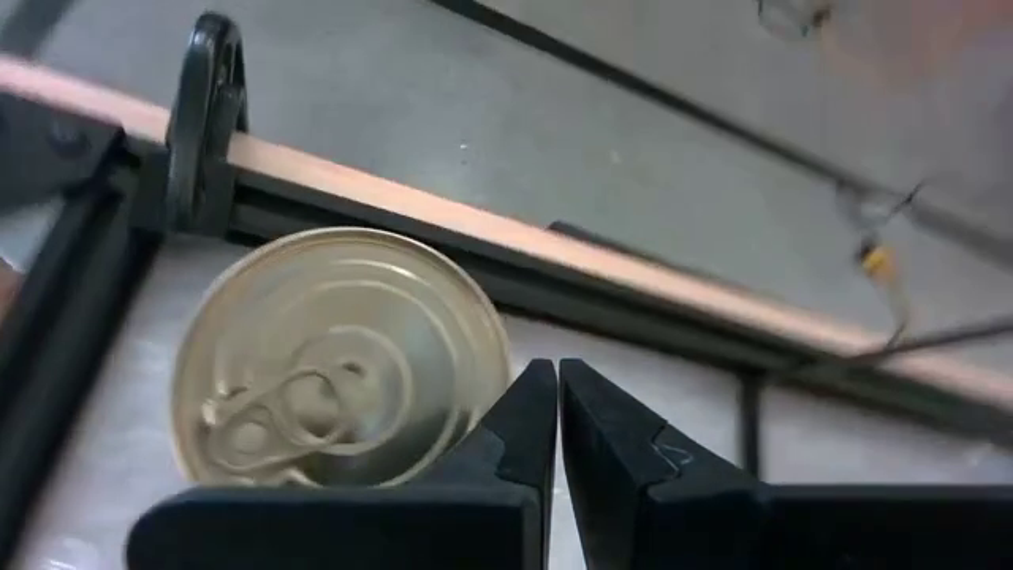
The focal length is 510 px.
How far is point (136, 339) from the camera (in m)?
0.155
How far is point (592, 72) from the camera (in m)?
1.322
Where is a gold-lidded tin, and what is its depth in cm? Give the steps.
Location: (342, 361)
Edge pixels: (178, 357), (507, 357)
Size in the image = 507 - 178 = 329 px
Physical size ~ 8.2 cm
Distance = focal length * physical size / size in the image = 510 * 8.2 / 329 = 12.7 cm
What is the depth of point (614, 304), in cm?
20.9
